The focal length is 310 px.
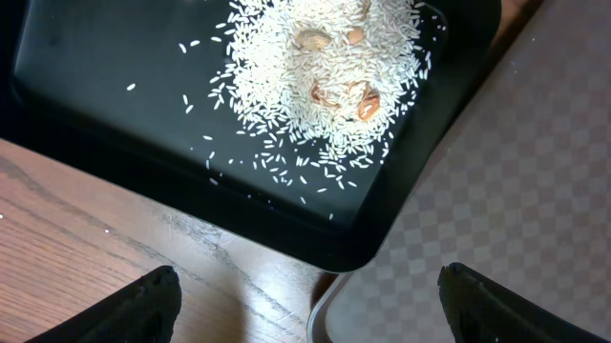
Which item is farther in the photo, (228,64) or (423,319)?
(423,319)

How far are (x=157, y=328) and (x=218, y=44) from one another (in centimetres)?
16.7

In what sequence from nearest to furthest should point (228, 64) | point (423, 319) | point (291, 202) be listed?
point (228, 64)
point (291, 202)
point (423, 319)

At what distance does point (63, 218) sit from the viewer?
224 millimetres

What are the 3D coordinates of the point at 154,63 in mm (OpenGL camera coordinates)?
(-99, 70, -198)

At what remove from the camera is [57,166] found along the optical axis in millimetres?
215

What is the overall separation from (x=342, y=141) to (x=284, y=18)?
86 mm

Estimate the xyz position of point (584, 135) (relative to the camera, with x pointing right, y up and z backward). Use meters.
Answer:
(0.194, 0.026, -0.215)

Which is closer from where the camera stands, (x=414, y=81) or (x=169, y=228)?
(x=414, y=81)

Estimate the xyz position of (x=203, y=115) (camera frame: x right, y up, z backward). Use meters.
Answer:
(-0.069, 0.038, -0.206)

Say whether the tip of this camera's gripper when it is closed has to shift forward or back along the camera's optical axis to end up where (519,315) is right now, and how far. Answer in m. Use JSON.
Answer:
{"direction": "back", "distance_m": 0.033}

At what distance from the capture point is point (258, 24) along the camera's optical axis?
7.61 inches

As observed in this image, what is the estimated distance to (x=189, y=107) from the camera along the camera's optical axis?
204 millimetres

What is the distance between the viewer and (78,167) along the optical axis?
171 mm

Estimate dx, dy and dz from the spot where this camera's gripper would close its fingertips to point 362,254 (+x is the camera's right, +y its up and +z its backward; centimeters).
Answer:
(3.5, -1.9, -10.0)

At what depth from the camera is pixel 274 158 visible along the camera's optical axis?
0.213 m

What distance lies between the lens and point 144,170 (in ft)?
0.661

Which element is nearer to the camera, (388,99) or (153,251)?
(388,99)

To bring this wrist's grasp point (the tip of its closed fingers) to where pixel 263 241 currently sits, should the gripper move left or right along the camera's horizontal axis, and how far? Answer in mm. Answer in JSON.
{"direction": "left", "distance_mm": 25}

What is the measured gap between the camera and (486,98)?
0.684ft

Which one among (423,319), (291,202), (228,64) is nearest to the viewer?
(228,64)

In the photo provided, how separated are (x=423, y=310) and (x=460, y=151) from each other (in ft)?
0.419

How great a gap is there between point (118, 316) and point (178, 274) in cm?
18.3

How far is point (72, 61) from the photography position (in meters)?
0.197

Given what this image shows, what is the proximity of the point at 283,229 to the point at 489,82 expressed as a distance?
0.555 feet

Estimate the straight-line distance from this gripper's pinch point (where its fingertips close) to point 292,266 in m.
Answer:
0.147

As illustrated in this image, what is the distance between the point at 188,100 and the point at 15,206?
0.493ft
